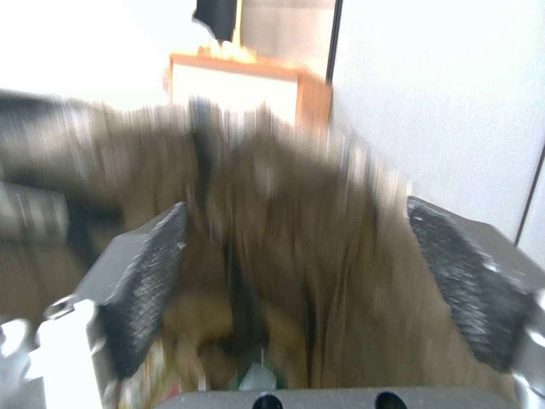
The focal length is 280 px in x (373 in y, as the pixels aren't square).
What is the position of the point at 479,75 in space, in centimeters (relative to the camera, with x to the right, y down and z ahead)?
(53.2, -25.1, 71.5)

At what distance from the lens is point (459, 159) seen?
75.9cm

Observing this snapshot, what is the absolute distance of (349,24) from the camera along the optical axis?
83.2 centimetres

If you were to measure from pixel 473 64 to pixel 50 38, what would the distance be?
97.7cm

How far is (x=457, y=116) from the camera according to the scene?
74.8 centimetres

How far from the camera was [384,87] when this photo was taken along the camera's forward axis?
815 millimetres

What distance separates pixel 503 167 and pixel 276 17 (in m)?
0.745

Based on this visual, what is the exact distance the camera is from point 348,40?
0.839m

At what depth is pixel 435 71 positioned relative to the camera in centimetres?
75.5

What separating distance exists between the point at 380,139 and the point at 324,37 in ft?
0.982

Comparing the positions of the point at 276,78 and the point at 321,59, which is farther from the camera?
the point at 321,59

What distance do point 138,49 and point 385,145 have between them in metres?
0.710

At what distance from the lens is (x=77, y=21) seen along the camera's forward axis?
0.581 m

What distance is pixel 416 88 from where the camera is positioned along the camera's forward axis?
780 mm

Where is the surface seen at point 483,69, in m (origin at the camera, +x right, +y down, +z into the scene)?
(0.540, -0.260, 0.709)

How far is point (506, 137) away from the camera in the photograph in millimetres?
708

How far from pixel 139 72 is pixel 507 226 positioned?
101.1 centimetres

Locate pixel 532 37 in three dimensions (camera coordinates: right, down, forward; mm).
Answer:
(618, -300, 664)

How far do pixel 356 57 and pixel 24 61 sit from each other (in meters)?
0.795

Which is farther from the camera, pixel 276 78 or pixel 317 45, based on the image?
pixel 317 45
